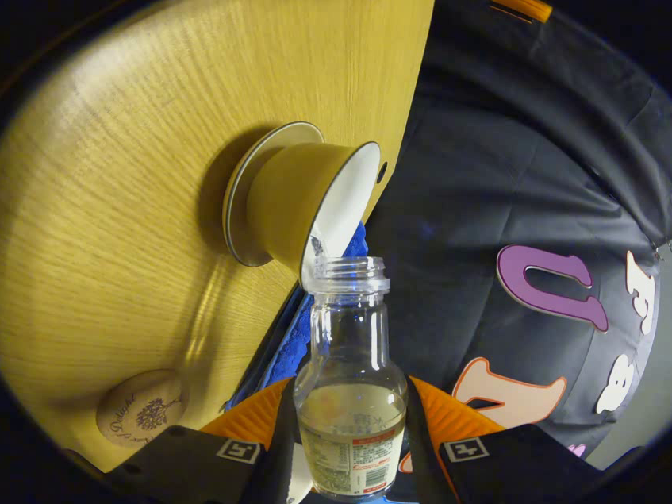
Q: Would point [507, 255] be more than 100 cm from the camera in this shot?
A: no
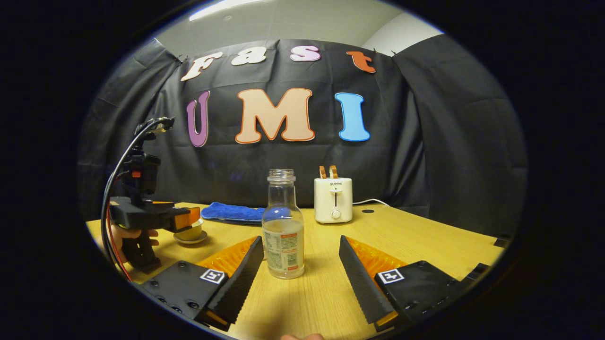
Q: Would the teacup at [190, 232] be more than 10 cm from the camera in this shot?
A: yes
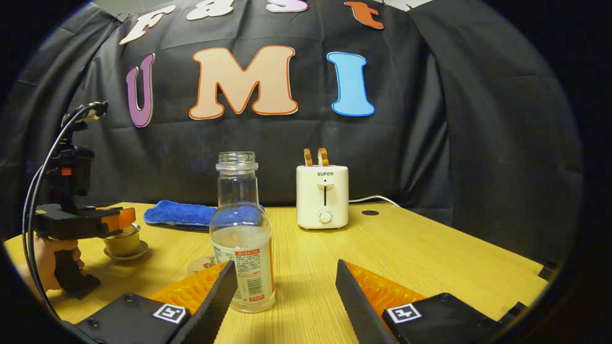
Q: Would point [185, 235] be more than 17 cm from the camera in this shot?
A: yes
